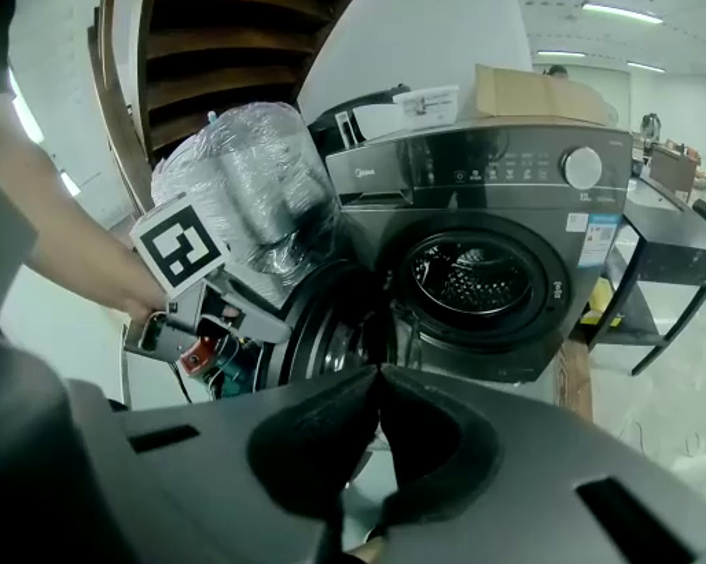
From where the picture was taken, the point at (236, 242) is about 0.60 m away.
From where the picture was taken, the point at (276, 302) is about 0.72 m away.
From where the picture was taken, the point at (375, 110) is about 0.83 m away.
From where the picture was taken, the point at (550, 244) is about 0.27 m away.
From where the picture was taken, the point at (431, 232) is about 0.40 m away.
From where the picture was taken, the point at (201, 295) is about 0.17 m away.
